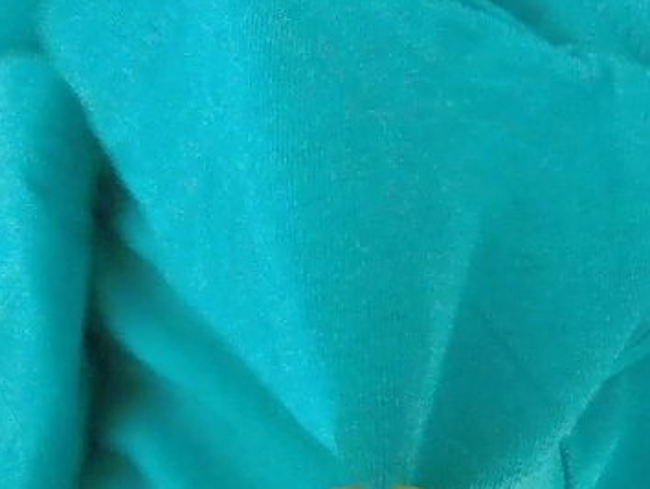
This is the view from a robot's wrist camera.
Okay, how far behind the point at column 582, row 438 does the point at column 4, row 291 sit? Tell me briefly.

by 43mm

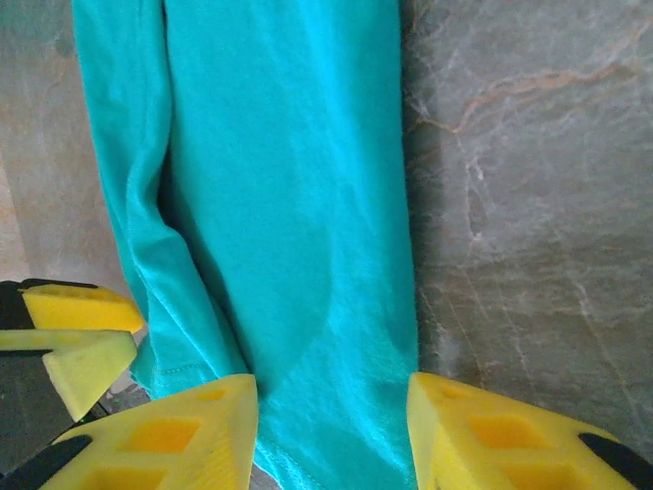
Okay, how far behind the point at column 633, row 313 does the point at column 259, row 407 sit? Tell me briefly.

by 90mm

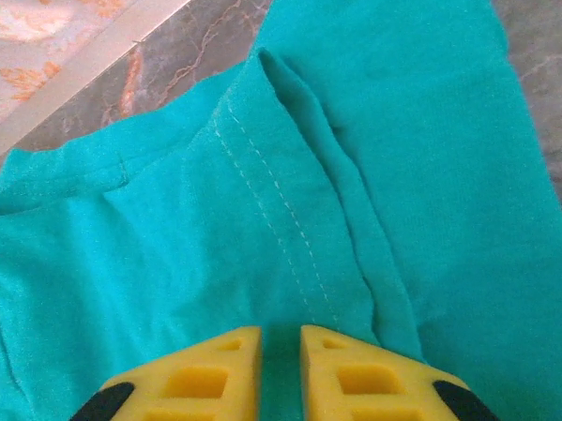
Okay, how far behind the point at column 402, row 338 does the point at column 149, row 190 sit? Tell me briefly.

by 34mm

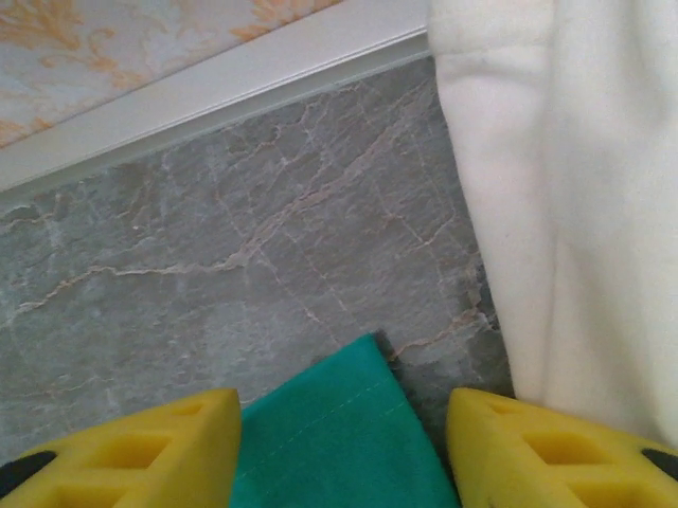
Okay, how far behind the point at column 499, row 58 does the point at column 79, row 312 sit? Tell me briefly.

by 60mm

